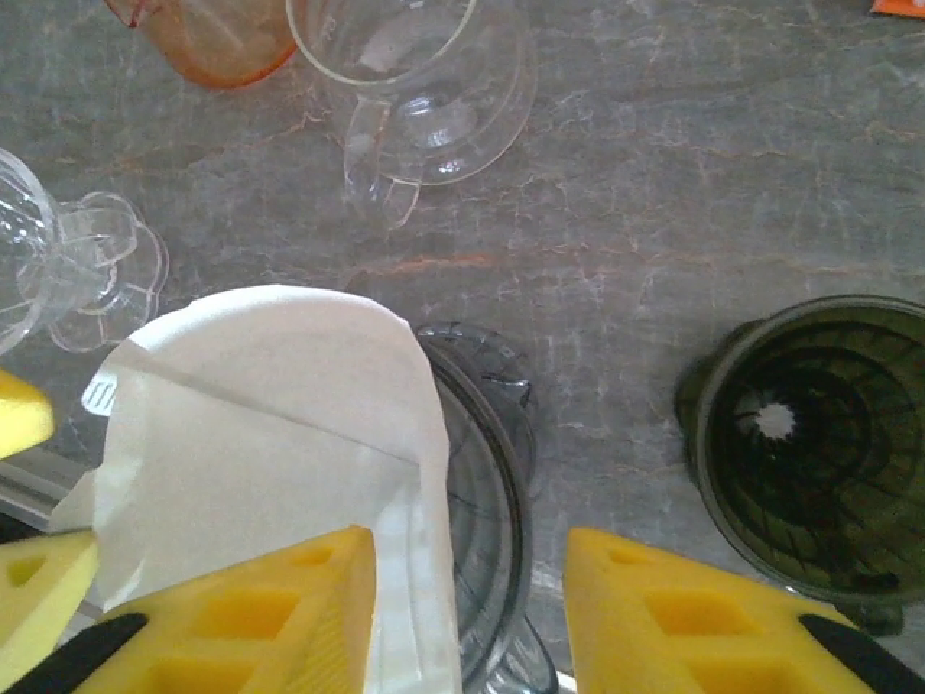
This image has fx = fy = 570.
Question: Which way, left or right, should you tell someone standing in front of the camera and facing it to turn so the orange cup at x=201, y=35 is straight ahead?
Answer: right

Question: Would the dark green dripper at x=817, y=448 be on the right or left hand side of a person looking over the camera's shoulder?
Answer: right

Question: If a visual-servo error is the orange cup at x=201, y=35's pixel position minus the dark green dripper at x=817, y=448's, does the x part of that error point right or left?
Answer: left

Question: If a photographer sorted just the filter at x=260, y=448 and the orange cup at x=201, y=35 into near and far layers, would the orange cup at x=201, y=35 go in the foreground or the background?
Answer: the background

